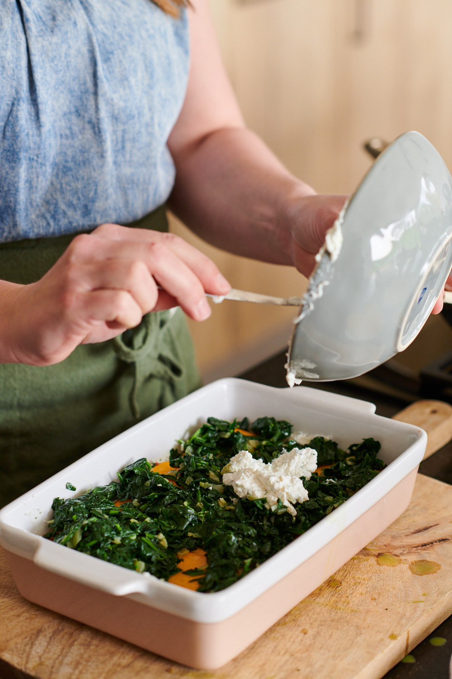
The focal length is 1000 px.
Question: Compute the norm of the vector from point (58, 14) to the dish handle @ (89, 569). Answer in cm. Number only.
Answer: 43.3

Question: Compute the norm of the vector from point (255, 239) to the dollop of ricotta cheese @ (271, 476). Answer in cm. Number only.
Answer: 25.4

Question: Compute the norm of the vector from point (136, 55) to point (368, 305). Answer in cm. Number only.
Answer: 34.7

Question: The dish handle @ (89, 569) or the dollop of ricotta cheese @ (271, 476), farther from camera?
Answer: dollop of ricotta cheese

